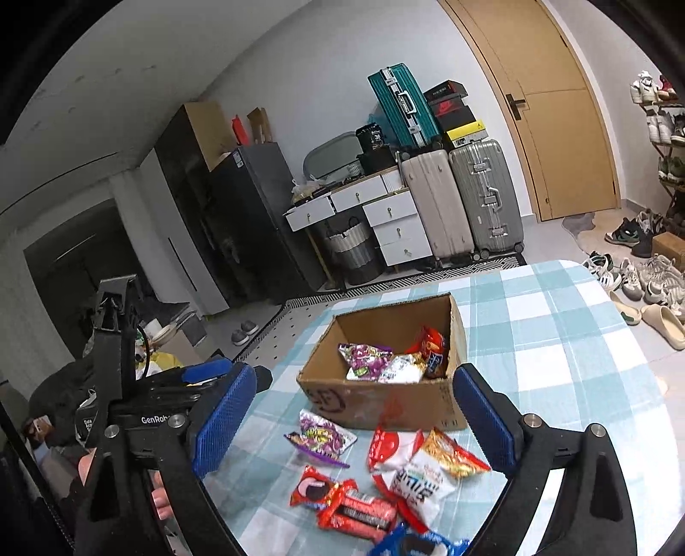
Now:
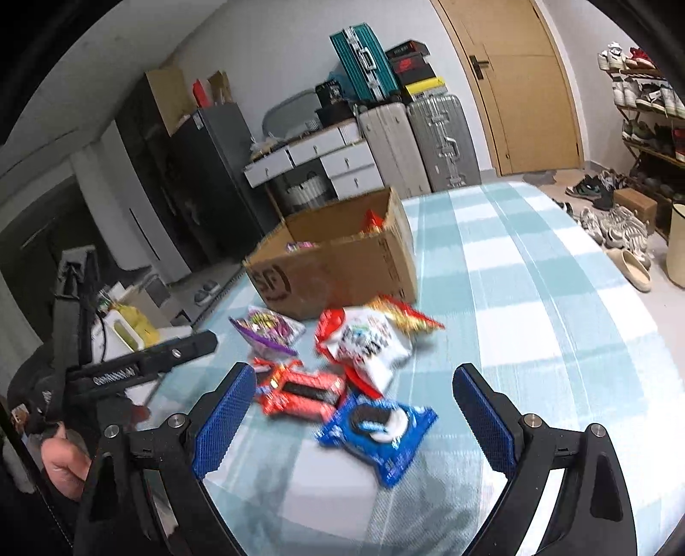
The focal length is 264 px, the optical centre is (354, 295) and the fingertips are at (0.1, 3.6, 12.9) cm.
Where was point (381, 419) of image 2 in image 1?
[426, 550]
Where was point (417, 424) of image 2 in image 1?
[454, 554]
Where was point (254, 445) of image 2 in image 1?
[307, 546]
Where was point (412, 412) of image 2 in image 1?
[452, 546]
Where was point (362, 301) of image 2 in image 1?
[415, 425]
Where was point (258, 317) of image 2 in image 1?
[312, 432]
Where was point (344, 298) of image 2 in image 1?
[397, 416]
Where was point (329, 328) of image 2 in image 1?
[382, 452]
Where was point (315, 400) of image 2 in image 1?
[369, 526]
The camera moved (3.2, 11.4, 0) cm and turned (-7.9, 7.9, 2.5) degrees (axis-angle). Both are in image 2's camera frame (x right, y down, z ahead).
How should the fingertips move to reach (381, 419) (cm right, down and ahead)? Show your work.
Match in image 1: (426, 550)
Lens distortion: too large to triangulate
Estimated depth ≈ 18.8 cm
Right of the camera ≈ 2.1 cm
Down from the camera ≈ 9.6 cm
Offset = (right, down, depth) - fingertips = (2.1, 9.6, 18.8) - (0.1, 3.6, 12.9) = (2.0, 6.0, 5.9) cm
Between the fingers? no
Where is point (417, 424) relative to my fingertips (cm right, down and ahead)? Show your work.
Match in image 1: (454, 554)
Lens distortion: too large to triangulate
Estimated depth ≈ 18.0 cm
Right of the camera ≈ 4.7 cm
Down from the camera ≈ 9.8 cm
Offset = (right, down, depth) - fingertips = (4.7, 9.8, 18.0) - (0.1, 3.6, 12.9) = (4.6, 6.2, 5.1) cm
Between the fingers? no
